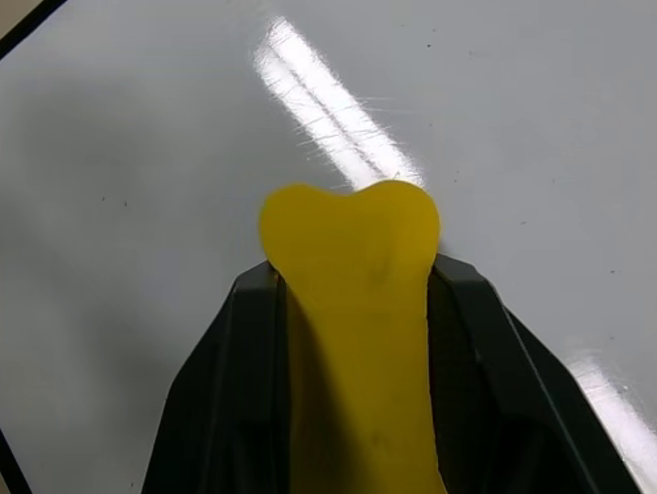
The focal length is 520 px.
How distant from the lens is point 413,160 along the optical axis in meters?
0.119

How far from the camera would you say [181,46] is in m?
0.129

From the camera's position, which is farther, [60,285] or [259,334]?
[60,285]

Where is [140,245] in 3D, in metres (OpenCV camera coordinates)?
(-0.045, -0.001, 0.122)

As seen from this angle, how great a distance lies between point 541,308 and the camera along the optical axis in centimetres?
10.9

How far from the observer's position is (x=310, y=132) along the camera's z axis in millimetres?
123

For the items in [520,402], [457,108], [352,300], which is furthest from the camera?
[457,108]

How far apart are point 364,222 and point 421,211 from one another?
10 mm

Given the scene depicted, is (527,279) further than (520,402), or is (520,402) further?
(527,279)

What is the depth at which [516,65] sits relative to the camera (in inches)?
4.64

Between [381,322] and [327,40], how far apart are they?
0.241 feet

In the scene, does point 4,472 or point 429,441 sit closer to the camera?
point 429,441

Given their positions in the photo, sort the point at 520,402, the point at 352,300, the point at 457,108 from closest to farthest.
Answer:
the point at 520,402 → the point at 352,300 → the point at 457,108

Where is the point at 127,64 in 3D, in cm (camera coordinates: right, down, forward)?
(-5.2, -4.7, 13.0)

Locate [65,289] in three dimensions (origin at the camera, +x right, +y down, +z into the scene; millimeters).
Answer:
(-64, 10, 123)

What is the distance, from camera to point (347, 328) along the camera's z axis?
88mm

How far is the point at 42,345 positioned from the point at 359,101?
0.313 ft

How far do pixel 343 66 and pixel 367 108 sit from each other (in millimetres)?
12

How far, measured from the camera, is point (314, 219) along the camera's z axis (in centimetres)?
9.2

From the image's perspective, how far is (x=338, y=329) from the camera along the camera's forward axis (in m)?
0.088

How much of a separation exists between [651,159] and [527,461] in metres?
0.078

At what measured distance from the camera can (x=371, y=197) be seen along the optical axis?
0.305 ft
